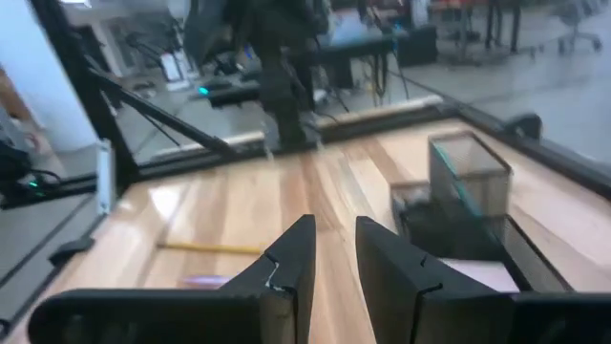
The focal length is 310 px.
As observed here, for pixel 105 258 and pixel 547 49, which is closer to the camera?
pixel 105 258

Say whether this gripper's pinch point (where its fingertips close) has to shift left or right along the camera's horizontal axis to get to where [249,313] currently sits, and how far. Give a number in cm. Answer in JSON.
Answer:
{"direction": "left", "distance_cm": 1.7}

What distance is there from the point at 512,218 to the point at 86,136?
171.44 inches

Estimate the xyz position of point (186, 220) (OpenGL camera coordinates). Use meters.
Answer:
(-0.194, -0.076, -0.502)

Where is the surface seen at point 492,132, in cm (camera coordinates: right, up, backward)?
(34.1, 7.6, -56.4)

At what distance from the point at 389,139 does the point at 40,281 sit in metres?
0.626

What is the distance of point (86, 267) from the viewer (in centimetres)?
43.7

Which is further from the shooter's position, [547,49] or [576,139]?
[547,49]

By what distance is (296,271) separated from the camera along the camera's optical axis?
66 millimetres

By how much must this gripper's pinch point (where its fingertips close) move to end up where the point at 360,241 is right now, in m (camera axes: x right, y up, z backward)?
(0.006, -0.003, 0.012)

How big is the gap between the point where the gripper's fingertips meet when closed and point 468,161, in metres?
0.287

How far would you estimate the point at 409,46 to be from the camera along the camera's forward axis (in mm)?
4477

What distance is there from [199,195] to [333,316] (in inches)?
14.41

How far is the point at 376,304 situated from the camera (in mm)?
83

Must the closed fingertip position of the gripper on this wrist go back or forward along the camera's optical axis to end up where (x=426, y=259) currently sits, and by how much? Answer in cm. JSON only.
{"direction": "back", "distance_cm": 3.7}

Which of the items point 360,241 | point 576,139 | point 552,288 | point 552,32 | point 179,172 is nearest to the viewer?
point 360,241

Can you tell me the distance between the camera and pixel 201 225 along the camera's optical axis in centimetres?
48.3

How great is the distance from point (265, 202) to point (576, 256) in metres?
0.397

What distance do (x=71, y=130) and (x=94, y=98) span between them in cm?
381.9

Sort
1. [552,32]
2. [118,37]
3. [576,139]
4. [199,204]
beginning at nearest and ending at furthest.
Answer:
[199,204], [576,139], [552,32], [118,37]

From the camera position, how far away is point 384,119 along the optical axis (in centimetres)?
70.1

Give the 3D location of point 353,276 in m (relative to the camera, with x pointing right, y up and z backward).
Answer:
(0.052, -0.113, -0.340)

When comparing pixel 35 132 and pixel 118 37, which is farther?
pixel 118 37

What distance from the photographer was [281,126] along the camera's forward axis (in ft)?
2.148

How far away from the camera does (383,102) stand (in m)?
1.531

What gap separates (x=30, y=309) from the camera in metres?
0.383

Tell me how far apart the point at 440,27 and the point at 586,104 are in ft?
7.599
